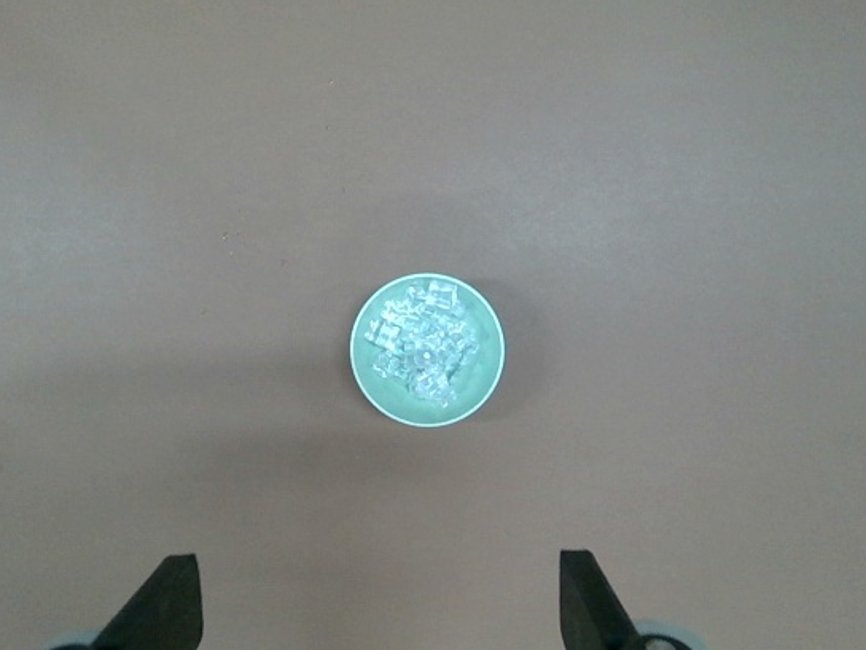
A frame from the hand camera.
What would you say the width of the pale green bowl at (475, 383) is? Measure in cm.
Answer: 13.4
